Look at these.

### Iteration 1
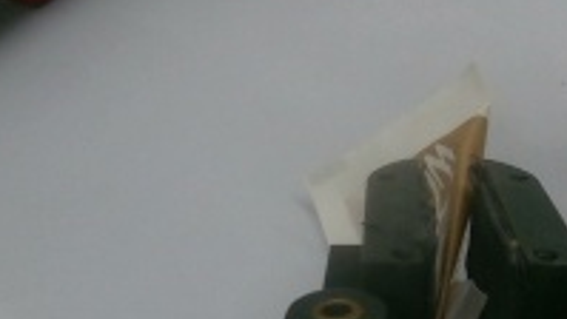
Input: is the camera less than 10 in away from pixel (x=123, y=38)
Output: yes

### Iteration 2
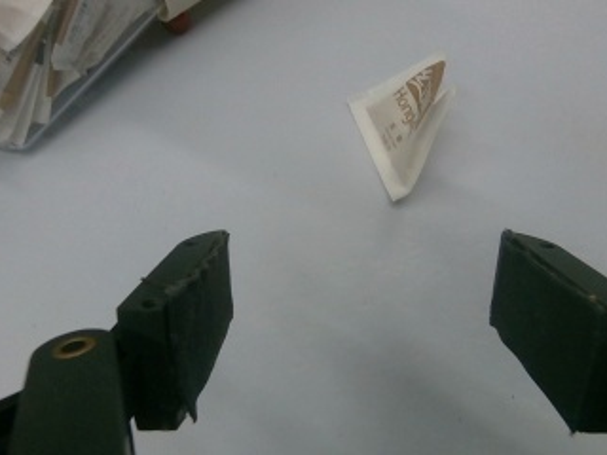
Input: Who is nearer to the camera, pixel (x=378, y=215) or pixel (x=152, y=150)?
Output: It looks like pixel (x=378, y=215) is nearer.
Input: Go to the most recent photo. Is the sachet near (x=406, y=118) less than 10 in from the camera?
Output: yes
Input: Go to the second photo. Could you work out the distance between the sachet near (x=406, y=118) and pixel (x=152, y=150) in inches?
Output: Just about 4.6 in.
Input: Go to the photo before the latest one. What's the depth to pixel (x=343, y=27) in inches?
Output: It's 7.2 in away.
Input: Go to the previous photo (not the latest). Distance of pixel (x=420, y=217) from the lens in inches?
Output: Roughly 3.3 in.
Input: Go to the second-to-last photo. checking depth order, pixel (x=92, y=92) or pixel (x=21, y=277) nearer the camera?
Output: Pixel (x=21, y=277) sits closer.
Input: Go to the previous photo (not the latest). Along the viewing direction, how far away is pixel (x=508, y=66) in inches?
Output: Depth: 6.4 in.
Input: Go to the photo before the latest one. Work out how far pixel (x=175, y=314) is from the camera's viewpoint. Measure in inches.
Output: Somewhere near 5.5 in.
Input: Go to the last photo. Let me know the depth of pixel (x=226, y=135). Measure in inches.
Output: The depth is 7.7 in.
